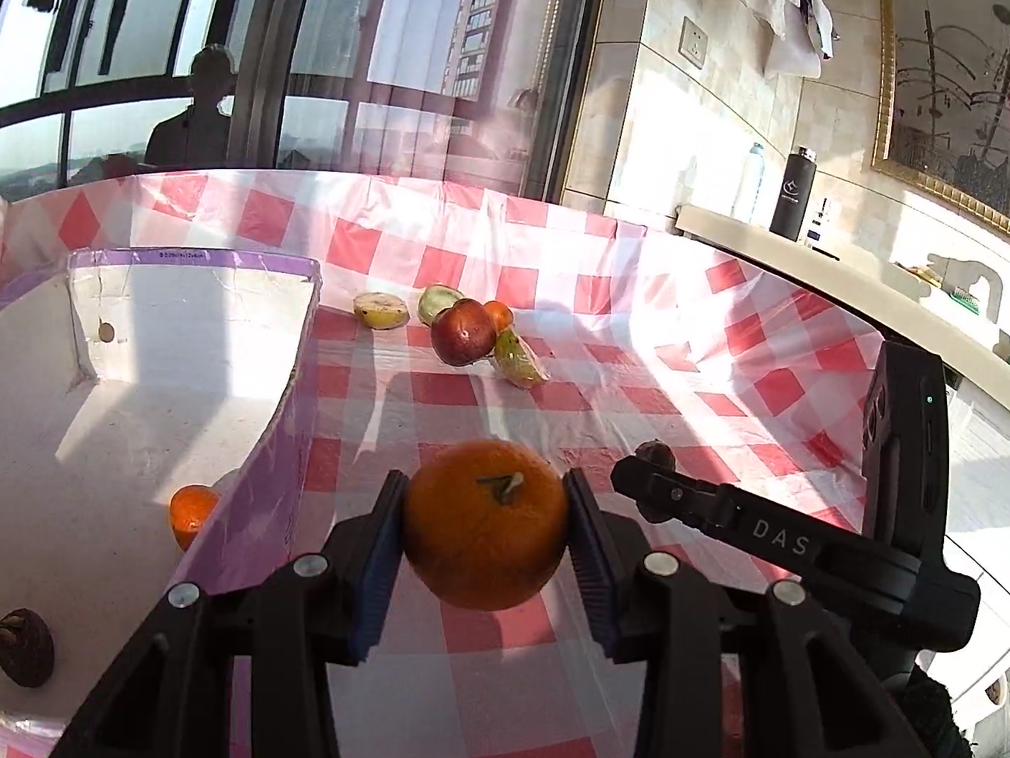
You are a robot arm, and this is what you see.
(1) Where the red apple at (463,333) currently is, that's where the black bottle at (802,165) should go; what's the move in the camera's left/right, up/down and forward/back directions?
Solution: 63.0 centimeters left, 36.6 centimeters down and 21.5 centimeters back
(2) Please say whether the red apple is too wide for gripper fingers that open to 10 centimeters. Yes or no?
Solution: no
